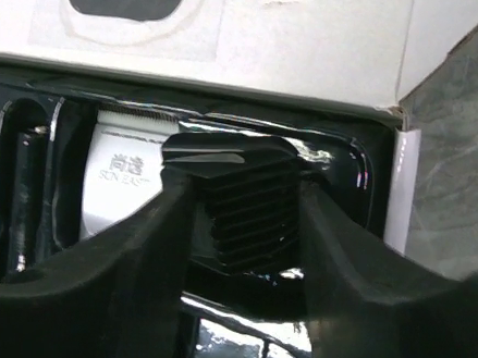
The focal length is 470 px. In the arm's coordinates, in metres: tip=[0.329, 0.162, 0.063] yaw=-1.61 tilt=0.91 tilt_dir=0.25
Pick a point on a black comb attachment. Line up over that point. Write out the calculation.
Black comb attachment: pixel (245, 170)
Where the gripper would land: (244, 189)
Offset right in the image ≈ 0.004 m
Offset up in the image ≈ 0.007 m
Image right, in the arm's axes = (cos(yaw), sin(yaw)) = (cos(-1.61), sin(-1.61)) = (-0.039, -0.999)
Image up, in the arm's axes = (-sin(yaw), cos(yaw)) = (0.999, -0.039)
Move = offset right · image right + offset up · image up = 0.004 · (-0.039, -0.999) + 0.007 · (0.999, -0.039) = (0.007, -0.004) m
Target = tip + move = (0.329, 0.162) + (0.007, -0.004) = (0.336, 0.158) m
Distance to move = √(0.007² + (-0.004)²) = 0.008 m
Lined up already (within 0.02 m)? 0.008 < 0.02, so yes
